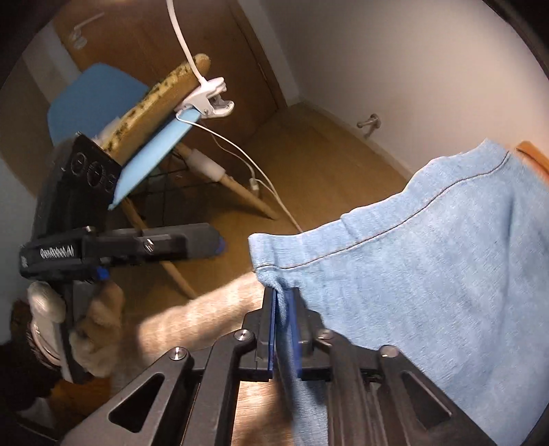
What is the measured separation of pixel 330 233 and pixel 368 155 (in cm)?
62.3

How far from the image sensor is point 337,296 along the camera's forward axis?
0.11 meters

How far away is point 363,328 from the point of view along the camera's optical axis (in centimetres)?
9.9

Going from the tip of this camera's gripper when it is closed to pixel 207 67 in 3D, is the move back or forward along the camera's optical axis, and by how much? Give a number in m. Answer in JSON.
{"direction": "forward", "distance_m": 0.132}

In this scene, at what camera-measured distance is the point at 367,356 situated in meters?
0.07

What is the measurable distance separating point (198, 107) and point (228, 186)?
243 millimetres

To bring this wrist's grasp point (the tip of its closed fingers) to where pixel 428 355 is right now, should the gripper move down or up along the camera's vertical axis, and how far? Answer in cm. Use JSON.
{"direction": "down", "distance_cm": 2.7}

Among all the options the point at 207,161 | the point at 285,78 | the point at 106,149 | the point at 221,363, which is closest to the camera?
the point at 221,363

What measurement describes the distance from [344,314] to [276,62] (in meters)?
1.17

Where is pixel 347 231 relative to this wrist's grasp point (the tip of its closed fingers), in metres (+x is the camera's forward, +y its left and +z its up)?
(0.006, -0.046, 0.040)

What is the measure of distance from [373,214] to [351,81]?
0.64 m

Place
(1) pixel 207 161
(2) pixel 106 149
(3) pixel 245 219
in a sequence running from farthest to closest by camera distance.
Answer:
(3) pixel 245 219, (1) pixel 207 161, (2) pixel 106 149

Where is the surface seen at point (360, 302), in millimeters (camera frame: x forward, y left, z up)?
(108, -47, -37)

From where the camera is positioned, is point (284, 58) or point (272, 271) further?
point (284, 58)

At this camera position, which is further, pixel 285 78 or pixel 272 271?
pixel 285 78

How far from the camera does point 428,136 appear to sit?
1.185 ft

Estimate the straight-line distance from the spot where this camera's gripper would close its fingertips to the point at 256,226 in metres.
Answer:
0.52

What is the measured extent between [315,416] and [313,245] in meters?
0.10

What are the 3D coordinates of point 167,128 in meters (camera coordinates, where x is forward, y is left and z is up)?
(0.301, 0.190, 0.190)

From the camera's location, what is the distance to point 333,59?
0.51m

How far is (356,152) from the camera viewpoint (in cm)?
65.3

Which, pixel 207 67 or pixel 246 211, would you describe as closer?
pixel 207 67

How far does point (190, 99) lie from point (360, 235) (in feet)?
1.14

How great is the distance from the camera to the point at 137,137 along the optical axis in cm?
26.8

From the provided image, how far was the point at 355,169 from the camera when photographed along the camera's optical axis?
2.036 ft

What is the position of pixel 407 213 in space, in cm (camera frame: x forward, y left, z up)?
(12.4, -8.9, 1.6)

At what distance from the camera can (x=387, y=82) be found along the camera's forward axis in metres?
0.37
